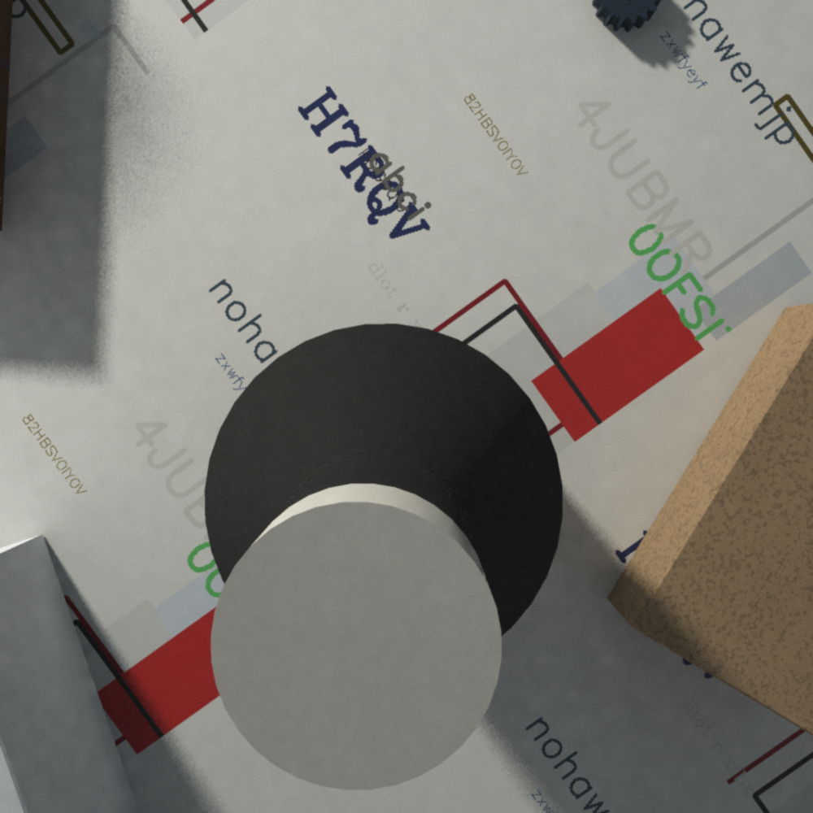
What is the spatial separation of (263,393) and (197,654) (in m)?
0.230

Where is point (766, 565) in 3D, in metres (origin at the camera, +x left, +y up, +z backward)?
(-0.124, -0.055, -0.364)

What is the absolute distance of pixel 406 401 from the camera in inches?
7.43

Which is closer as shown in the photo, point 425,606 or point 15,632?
point 425,606

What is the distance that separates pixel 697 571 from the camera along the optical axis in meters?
0.364

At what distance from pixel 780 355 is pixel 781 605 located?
0.289 ft

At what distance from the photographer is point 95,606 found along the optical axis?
0.412 meters

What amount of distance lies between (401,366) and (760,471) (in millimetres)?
204

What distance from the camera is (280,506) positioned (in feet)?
0.573

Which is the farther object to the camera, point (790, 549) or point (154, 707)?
point (154, 707)

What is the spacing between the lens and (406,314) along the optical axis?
408 mm

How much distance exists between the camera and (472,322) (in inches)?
16.06

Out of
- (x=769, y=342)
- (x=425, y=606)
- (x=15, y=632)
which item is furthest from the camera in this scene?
(x=769, y=342)

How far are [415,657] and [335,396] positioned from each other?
89mm

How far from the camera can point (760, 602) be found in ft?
1.195

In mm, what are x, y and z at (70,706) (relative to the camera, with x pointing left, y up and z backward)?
(122, -109, -384)

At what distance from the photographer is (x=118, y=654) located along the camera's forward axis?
41.3cm
